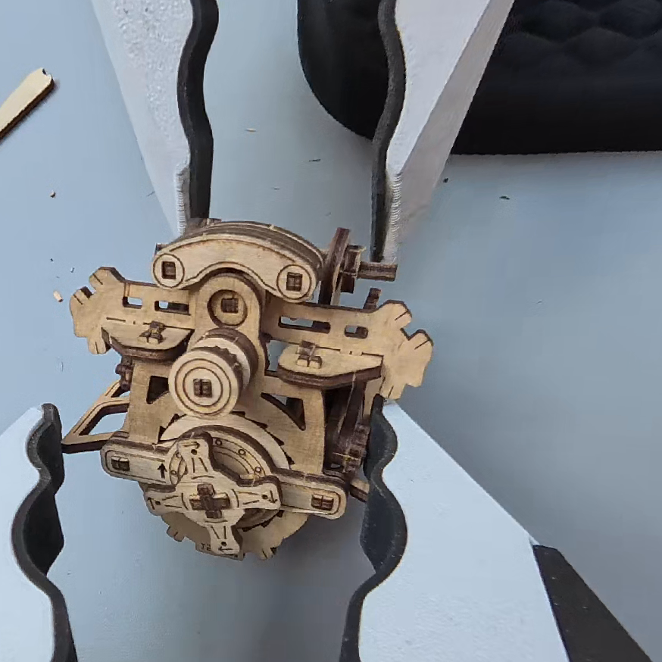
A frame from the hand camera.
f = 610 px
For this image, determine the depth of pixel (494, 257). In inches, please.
about 8.4 in
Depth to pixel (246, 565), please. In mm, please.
about 170 mm
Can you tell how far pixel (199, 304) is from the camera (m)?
about 0.116 m
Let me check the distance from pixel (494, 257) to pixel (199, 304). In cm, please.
about 12.2 cm
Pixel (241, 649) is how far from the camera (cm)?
about 16.0 cm
